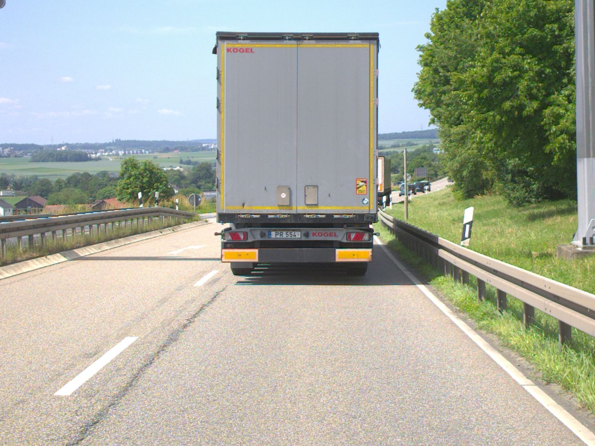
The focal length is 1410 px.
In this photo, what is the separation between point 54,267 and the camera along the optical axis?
2744 cm

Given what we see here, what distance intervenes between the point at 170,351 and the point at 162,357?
475 millimetres

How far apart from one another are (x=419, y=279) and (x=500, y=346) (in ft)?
33.3

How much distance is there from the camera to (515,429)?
9161mm

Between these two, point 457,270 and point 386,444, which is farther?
point 457,270

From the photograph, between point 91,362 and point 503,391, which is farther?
point 91,362

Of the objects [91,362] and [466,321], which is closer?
[91,362]

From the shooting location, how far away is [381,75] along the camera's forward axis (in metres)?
23.6

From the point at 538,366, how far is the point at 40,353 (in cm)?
463

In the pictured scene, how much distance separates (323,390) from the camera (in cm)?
1087

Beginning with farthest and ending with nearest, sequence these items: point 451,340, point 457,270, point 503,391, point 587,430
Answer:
point 457,270 → point 451,340 → point 503,391 → point 587,430

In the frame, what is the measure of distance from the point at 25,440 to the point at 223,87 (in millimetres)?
13164

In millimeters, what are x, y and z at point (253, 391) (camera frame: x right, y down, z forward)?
(-338, 1281, 10812)

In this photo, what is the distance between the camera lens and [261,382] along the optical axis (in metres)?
11.2

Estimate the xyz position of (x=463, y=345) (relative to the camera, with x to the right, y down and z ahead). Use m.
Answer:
(1.65, 1.22, 14.03)

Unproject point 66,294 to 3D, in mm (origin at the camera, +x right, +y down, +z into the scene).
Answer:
(-3367, 1043, 20611)

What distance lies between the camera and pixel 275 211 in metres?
21.5

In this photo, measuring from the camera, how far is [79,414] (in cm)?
973

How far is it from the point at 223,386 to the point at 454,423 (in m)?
2.36

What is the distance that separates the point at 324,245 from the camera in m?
23.9

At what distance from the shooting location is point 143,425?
365 inches

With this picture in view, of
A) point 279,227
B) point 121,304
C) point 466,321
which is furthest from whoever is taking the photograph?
point 279,227

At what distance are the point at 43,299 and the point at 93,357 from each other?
6950 millimetres
